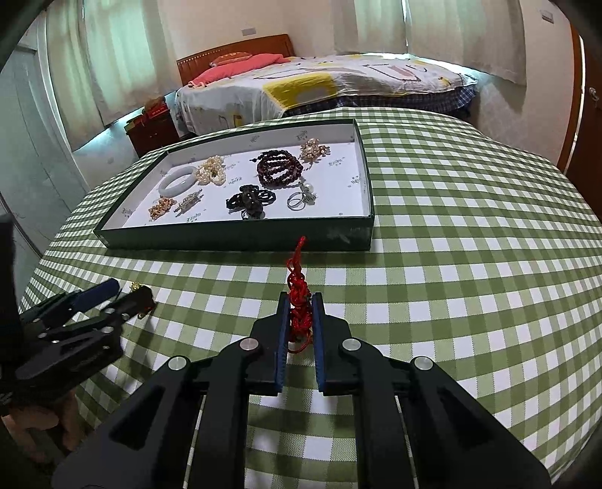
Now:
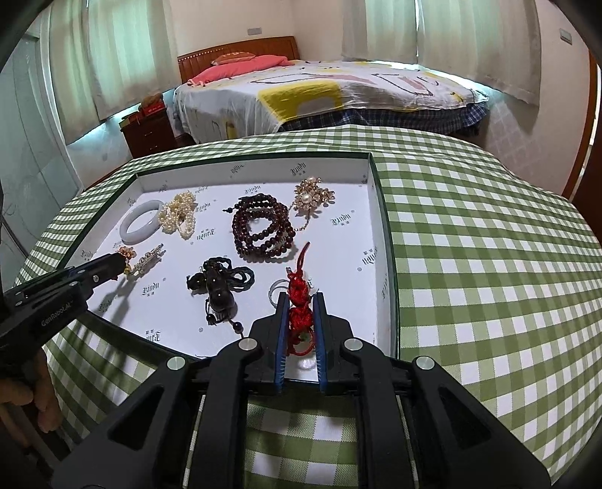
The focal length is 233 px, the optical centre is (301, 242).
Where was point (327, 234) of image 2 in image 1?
[325, 171]
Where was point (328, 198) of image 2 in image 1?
[325, 151]
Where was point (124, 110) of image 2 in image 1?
[128, 114]
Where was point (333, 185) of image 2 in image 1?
[328, 144]
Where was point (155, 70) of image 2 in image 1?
[155, 74]
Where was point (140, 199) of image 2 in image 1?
[172, 170]
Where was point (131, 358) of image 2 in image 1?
[176, 263]
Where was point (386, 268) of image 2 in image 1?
[364, 174]
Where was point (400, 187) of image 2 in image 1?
[380, 143]
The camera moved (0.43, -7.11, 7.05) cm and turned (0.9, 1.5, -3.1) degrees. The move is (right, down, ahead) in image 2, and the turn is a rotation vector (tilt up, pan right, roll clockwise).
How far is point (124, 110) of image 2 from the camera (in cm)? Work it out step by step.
Same point in image 1: (128, 114)
Lens distortion: too large to triangulate
Depth ≈ 148.2 cm
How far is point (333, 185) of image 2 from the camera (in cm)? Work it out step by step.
Same point in image 1: (328, 144)
Lens distortion: too large to triangulate
Depth ≈ 24.3 cm
